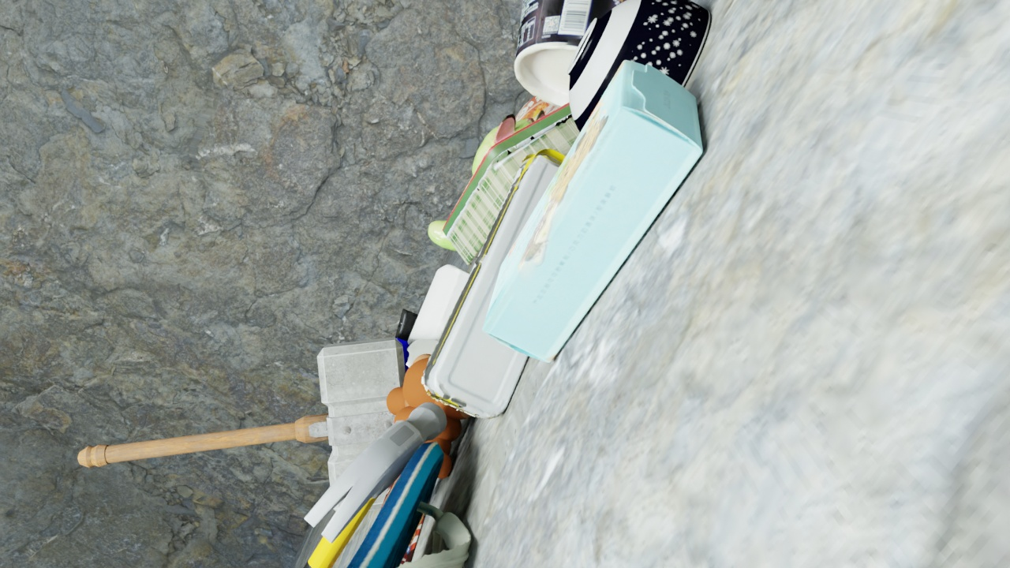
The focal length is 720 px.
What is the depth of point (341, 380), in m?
0.679
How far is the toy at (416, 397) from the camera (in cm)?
64.2
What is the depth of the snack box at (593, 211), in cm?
43.2
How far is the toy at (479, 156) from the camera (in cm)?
93.3
